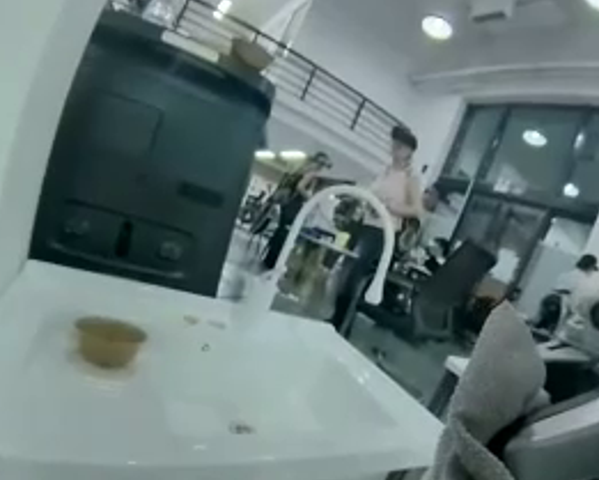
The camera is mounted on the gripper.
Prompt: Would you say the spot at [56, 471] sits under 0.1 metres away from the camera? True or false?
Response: false

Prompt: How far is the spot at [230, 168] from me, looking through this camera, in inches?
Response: 35.6

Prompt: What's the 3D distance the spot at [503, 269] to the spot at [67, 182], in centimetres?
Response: 532.7

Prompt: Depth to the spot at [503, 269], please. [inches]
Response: 184.8

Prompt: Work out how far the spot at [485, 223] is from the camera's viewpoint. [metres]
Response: 5.266

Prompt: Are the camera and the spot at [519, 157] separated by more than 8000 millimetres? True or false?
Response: false

